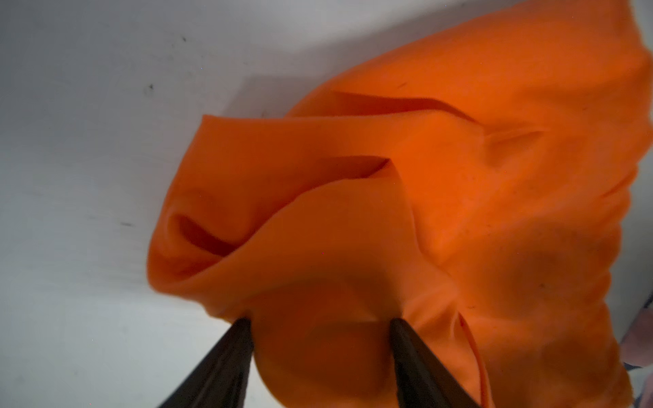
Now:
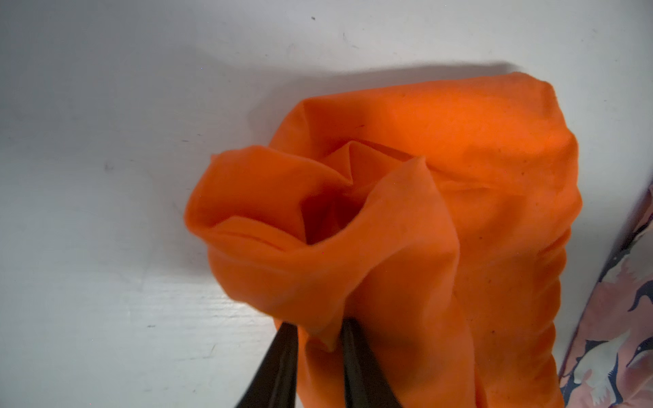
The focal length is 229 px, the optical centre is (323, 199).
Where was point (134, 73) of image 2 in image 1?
[310, 26]
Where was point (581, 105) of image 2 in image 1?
out of view
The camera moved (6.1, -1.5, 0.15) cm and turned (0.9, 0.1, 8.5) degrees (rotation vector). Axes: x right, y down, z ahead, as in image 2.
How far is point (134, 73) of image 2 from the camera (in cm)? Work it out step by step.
Match in image 1: (310, 26)
Lens distortion: small, but non-square pixels can throw off triangulation
Depth by eye ≈ 9.2 cm
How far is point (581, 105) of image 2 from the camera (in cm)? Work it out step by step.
Match in image 1: out of view, so can't triangulate
Depth by eye ≈ 16.1 cm
